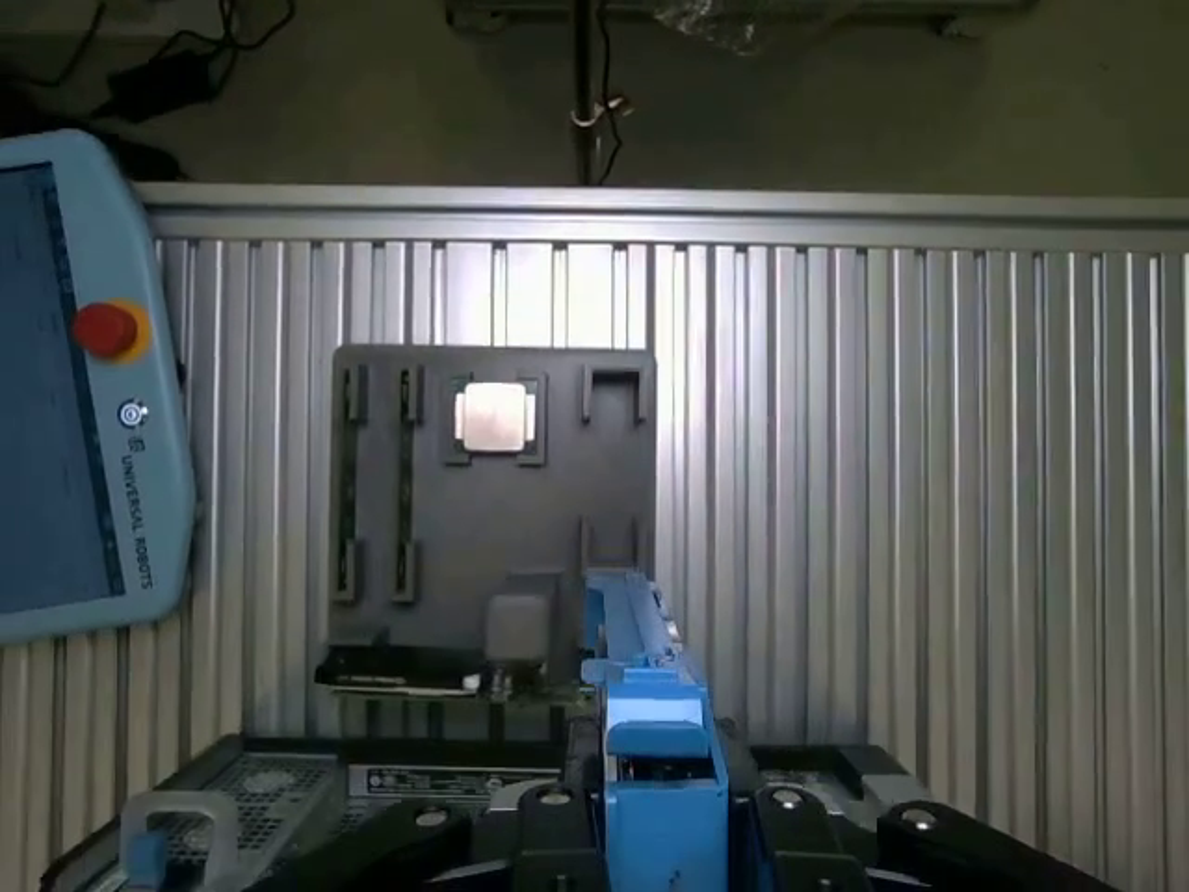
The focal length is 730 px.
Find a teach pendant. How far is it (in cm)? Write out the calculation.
Position in the image: (75, 372)
Endpoints: (97, 140), (97, 629)
Size in pixels = 629 − 140 = 489 px
Actual size ≈ 29.0 cm
Distance = focal length × actual size ÷ size in pixels = 730 × 29.0 ÷ 489 = 43.3 cm
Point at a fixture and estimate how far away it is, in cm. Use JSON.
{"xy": [493, 493], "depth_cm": 46.1}
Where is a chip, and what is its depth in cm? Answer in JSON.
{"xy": [498, 417], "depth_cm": 45.0}
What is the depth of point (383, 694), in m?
0.388
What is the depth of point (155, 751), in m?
0.460
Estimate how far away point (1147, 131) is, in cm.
134.9
